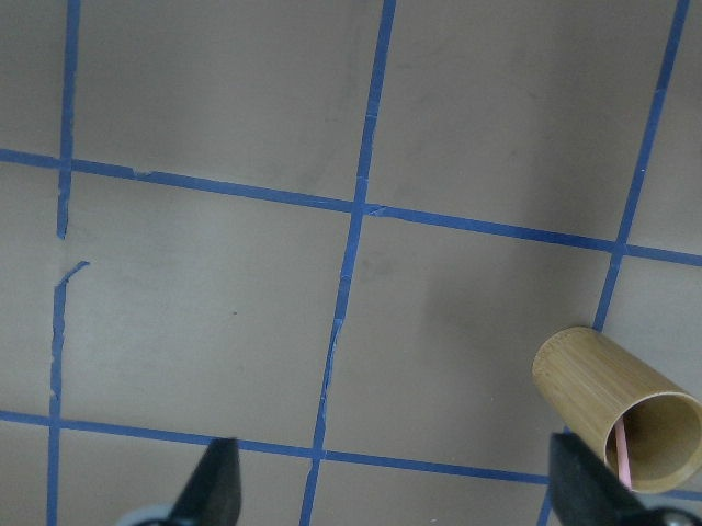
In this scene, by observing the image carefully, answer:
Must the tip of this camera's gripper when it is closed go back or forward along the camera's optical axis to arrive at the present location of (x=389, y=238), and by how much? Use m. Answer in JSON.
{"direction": "forward", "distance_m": 0.285}

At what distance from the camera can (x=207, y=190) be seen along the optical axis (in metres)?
0.43

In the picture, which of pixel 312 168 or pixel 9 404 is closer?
pixel 312 168

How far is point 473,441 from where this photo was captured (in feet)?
1.61

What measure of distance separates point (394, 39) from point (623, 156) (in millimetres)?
219

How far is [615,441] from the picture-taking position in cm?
39.9

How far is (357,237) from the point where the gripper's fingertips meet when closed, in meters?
0.29

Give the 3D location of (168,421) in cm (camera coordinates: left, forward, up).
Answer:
(17.2, 47.4, -14.7)

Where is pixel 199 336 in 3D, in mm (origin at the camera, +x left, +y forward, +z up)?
(138, 458, -66)

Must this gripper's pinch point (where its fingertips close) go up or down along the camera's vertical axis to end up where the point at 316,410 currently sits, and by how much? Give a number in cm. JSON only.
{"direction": "down", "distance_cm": 8.1}

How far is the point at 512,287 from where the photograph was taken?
460 millimetres

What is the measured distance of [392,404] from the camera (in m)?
0.48

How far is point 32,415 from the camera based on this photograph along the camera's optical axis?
468 millimetres

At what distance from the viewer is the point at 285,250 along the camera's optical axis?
444 mm

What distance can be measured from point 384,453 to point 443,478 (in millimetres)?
66

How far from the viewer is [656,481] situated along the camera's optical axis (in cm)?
36.9

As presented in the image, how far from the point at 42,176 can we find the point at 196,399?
0.765 feet

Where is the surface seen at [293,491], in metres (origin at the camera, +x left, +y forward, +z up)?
(0.058, 0.496, -0.222)

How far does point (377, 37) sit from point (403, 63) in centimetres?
2.8

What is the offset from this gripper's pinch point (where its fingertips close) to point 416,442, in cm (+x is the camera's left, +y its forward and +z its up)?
(-4.9, 33.0, -11.5)

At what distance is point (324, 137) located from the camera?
424 millimetres

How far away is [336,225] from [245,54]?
0.16m

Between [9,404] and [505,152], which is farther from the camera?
[9,404]

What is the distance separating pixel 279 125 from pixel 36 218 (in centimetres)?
22.0

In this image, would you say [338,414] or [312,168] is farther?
[338,414]
